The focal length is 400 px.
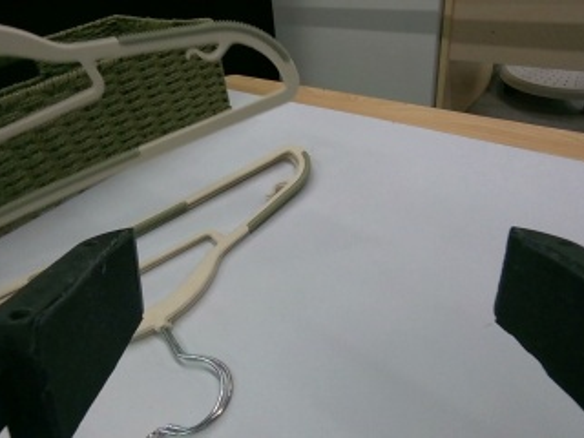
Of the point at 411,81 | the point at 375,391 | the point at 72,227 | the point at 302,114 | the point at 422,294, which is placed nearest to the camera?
the point at 375,391

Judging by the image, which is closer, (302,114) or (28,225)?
(28,225)

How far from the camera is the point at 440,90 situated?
4.818ft

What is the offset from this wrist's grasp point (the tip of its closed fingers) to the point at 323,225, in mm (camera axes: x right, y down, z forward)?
(21, -1, 230)

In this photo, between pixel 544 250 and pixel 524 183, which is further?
pixel 524 183

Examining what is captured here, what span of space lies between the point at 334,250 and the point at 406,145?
17.5cm

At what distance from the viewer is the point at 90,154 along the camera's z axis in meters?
0.432

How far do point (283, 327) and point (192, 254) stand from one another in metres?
0.114

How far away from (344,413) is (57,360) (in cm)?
18.9

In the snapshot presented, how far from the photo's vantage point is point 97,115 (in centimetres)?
42.5

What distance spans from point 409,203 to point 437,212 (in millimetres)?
25

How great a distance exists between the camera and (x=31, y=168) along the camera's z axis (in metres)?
0.391

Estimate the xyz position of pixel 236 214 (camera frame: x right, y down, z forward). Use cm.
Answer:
(-5.2, -0.4, 37.0)

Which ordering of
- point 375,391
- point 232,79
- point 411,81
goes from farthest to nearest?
point 411,81 → point 232,79 → point 375,391

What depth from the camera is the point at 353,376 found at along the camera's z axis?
232 mm

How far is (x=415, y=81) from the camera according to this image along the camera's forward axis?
1.499 meters

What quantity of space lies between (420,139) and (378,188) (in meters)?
0.100

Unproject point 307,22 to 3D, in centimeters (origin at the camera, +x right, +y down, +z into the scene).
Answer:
(6.4, -81.1, 163.5)

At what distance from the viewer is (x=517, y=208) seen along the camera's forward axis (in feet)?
1.065

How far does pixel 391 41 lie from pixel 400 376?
1.479 m

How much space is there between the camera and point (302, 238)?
33.2cm

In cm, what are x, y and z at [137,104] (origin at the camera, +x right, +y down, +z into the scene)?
(-17.9, -13.3, 45.5)

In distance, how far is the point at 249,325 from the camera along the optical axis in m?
0.270

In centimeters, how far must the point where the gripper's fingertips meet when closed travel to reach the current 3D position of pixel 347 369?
15.1

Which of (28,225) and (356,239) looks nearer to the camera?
(356,239)

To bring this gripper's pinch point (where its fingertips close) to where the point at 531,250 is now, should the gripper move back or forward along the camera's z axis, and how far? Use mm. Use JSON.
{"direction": "back", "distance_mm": 27}

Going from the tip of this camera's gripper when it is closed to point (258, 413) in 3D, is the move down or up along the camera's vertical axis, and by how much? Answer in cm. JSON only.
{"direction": "down", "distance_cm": 10.3}
